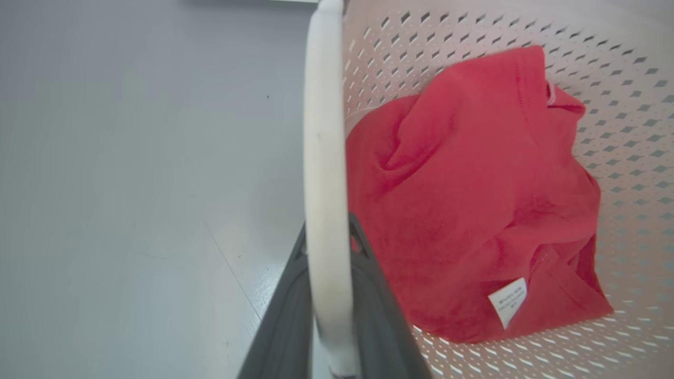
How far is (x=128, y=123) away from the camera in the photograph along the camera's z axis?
0.251m

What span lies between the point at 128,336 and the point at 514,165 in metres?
0.359

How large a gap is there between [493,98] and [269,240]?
0.749ft

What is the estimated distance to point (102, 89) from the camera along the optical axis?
25.0cm

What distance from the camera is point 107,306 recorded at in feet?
0.766

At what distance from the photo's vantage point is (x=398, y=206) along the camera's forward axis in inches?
7.07

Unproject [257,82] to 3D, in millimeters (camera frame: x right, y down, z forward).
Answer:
(-83, -125, 271)

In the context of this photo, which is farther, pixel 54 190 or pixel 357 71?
pixel 54 190

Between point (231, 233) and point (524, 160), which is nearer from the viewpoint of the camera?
point (524, 160)

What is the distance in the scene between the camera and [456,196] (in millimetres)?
174

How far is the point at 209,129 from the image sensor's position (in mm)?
263

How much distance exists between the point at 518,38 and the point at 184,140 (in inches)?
11.98

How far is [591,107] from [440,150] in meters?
0.143

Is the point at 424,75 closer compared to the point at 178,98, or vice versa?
the point at 424,75

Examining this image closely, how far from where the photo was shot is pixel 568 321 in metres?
0.191

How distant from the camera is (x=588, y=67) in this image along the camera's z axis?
188 millimetres

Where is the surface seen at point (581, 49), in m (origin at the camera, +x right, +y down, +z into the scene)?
(0.180, -0.112, 0.181)

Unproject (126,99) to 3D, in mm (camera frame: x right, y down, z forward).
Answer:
(-212, -103, 253)

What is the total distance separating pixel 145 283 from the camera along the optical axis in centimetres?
24.1

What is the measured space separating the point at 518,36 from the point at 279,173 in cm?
23.0

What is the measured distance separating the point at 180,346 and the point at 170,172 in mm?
166
